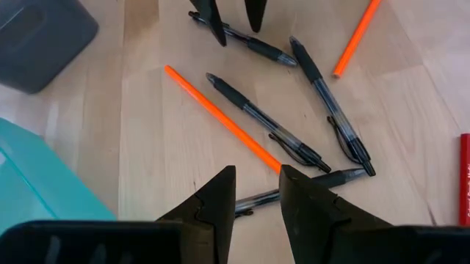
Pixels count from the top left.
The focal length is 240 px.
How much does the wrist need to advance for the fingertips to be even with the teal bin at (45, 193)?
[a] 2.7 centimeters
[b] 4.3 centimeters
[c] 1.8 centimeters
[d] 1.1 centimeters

b

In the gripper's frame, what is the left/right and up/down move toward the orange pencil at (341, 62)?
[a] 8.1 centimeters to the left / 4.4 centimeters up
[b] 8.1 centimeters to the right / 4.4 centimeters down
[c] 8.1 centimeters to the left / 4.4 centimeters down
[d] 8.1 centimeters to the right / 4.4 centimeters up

d

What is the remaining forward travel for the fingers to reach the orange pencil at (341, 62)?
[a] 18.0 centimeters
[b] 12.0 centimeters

b

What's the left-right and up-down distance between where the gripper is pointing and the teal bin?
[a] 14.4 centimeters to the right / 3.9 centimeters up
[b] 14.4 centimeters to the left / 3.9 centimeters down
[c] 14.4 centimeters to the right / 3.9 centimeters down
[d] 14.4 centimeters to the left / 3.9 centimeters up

b

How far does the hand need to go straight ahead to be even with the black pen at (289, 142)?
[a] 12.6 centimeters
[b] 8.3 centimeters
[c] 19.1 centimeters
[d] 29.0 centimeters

b

